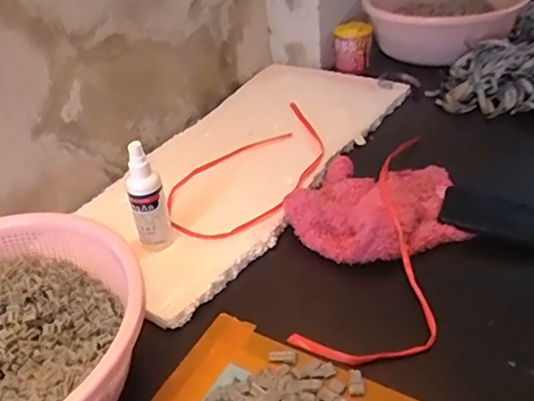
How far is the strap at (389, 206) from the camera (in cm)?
57.5
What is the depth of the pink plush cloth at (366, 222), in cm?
61.5
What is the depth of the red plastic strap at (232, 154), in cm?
70.4
